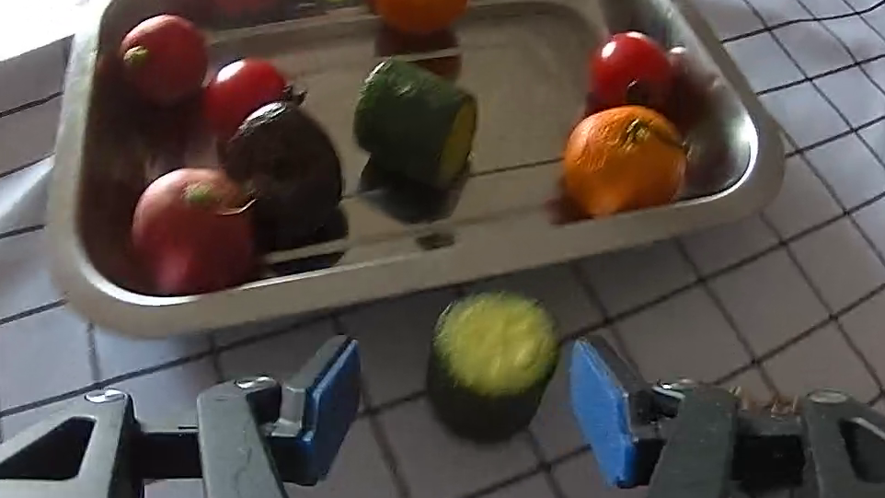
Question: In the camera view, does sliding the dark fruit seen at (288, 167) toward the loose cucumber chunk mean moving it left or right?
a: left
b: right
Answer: b: right

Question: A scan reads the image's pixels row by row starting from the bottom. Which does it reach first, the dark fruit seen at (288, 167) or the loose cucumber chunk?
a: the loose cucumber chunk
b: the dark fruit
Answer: a: the loose cucumber chunk

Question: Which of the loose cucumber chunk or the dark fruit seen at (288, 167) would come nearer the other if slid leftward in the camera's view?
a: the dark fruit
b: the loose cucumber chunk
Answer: b: the loose cucumber chunk

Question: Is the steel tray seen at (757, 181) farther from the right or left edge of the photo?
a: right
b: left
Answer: b: left

